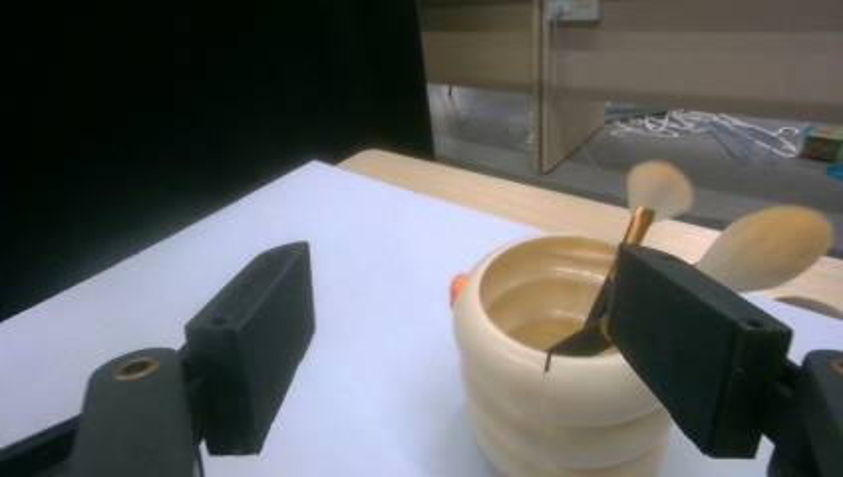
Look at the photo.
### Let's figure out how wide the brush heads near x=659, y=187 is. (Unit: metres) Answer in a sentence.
I'd put it at 0.026 m.

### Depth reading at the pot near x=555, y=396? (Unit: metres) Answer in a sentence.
The camera is 0.160 m from the pot near x=555, y=396.

